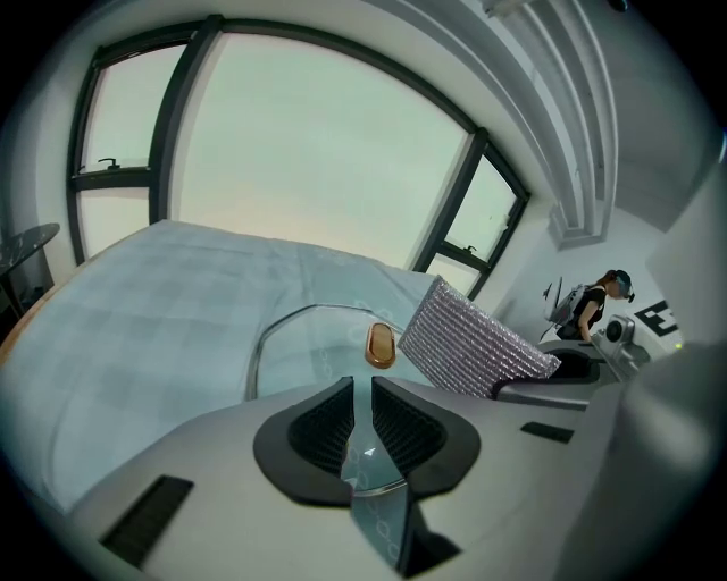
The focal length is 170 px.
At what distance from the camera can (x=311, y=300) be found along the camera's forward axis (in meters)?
0.348

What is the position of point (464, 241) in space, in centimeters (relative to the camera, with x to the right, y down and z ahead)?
(82.5, -43.1, 126.5)

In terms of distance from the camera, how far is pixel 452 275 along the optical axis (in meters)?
1.443

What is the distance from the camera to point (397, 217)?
103.5 centimetres

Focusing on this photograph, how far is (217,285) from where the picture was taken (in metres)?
0.275

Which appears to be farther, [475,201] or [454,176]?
[475,201]

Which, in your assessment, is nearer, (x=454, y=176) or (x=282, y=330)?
(x=282, y=330)

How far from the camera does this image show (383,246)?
44.37 inches

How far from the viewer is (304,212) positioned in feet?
2.838

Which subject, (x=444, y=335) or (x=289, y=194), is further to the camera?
(x=289, y=194)

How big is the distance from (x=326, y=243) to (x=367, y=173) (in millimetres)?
470

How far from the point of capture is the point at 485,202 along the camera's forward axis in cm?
110.6

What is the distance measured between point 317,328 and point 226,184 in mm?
947

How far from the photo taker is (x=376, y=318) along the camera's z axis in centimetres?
37.5

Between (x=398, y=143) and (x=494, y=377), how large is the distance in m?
1.134

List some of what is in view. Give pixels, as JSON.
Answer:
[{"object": "glass lid", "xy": [304, 342]}]

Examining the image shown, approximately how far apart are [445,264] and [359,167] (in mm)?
992

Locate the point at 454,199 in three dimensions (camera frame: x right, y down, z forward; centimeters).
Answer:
(59.7, -62.1, 96.7)
